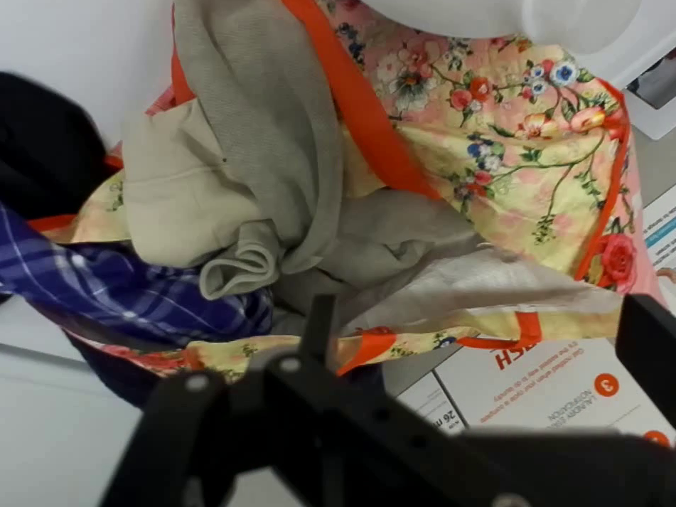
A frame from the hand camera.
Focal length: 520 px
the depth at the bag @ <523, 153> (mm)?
374 mm
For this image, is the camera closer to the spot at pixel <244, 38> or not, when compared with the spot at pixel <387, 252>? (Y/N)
Y
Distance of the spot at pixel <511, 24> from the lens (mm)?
275 mm
